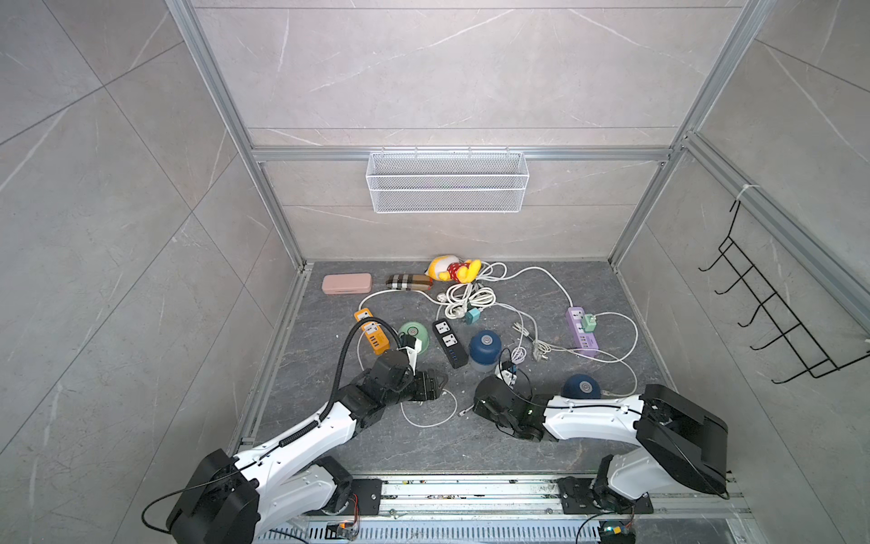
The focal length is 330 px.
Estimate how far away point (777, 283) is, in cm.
68.0
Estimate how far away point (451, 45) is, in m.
0.74
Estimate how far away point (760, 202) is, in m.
0.68
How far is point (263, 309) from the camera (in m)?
1.04
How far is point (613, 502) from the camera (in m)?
0.64
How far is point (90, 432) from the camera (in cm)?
53.4
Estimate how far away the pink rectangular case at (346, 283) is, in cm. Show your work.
Edge pixels: (321, 284), (371, 282)
True size ≈ 17.2 cm
Apparent size = √((371 − 321)² + (284 − 282)²) = 50 px
Distance = focal length × true size ÷ apparent size = 330 × 17.2 ÷ 50 = 113.5 cm
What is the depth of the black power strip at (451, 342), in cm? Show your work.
Edge pixels: (437, 318), (465, 366)
True size ≈ 16.8 cm
Apparent size = √((465 − 437)² + (366 − 318)²) = 56 px
Distance = focal length × true size ÷ apparent size = 330 × 16.8 ÷ 56 = 99.0 cm
